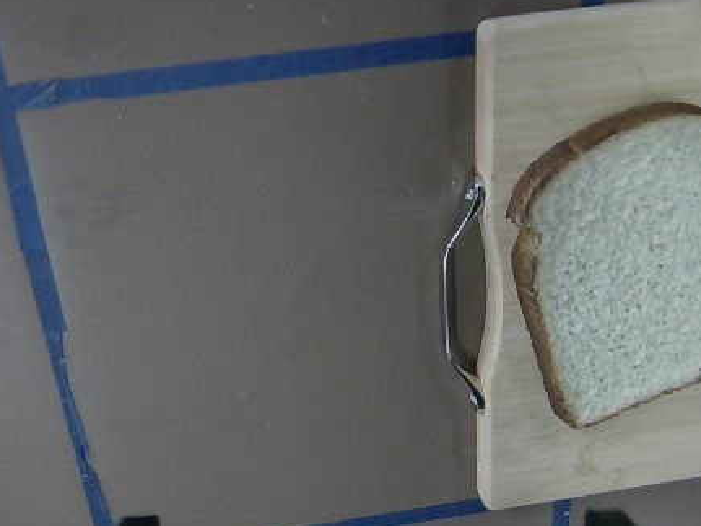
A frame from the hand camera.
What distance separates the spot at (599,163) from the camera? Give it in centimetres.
It's 30.8 cm away.

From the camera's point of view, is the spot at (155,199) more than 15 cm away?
yes

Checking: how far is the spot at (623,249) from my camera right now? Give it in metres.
Estimated at 0.332 m.

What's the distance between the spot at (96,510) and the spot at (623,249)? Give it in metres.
Somewhere around 0.275 m.

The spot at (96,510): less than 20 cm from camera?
no

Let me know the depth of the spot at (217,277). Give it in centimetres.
Somewhere near 32.6 cm.

